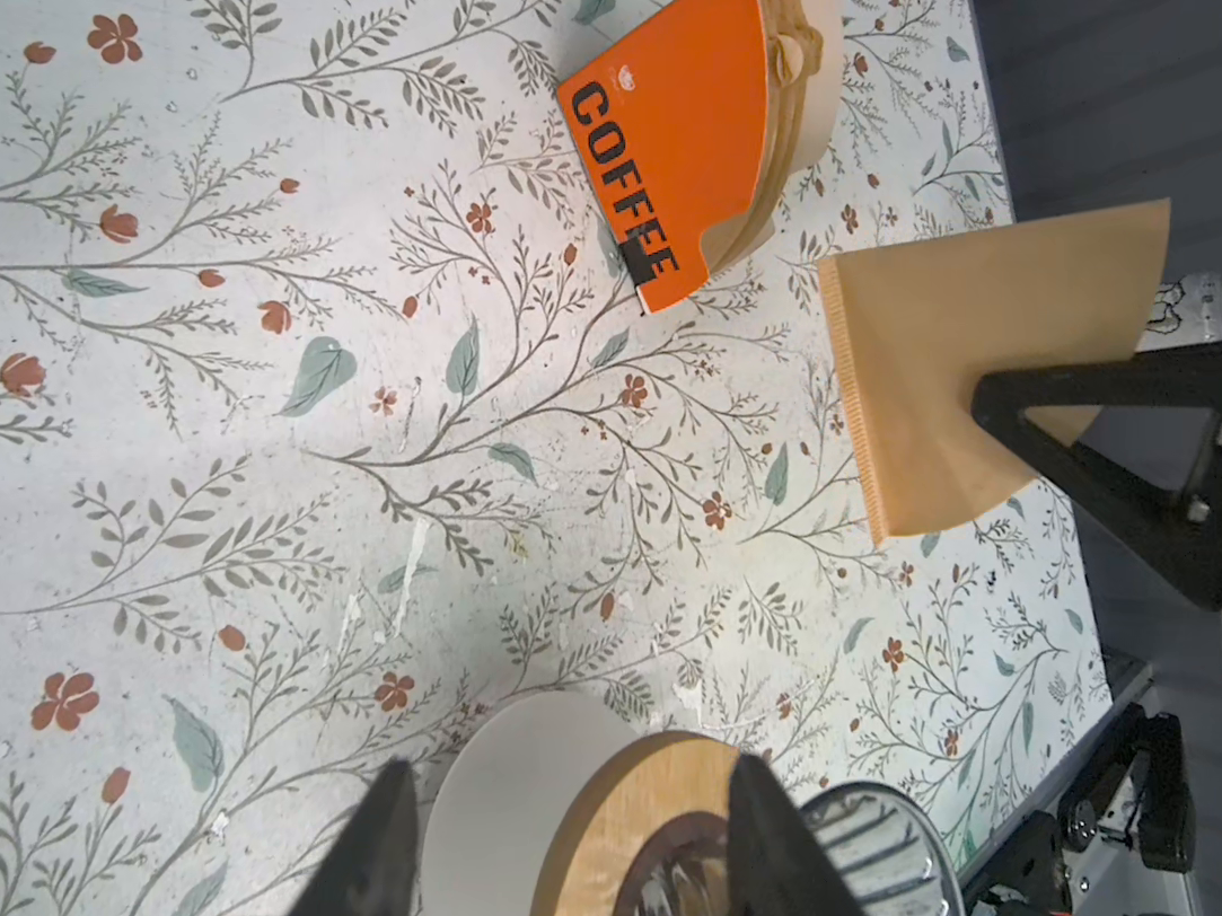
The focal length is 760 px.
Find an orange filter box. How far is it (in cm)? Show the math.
Position in the image: (685, 106)
Edges: (654, 16), (778, 184)
Size in the image = √((778 - 654)² + (184 - 16)²) = 209 px
Actual size ≈ 8.1 cm
Distance from the camera = focal length · actual size / size in the image = 760 · 8.1 / 209 = 29.5 cm
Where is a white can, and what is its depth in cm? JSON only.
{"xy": [1219, 314], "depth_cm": 41.9}
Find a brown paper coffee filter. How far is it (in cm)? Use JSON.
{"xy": [1038, 294], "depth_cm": 24.0}
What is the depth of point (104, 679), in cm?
23.6
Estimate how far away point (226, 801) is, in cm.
25.1
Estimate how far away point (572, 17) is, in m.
0.373
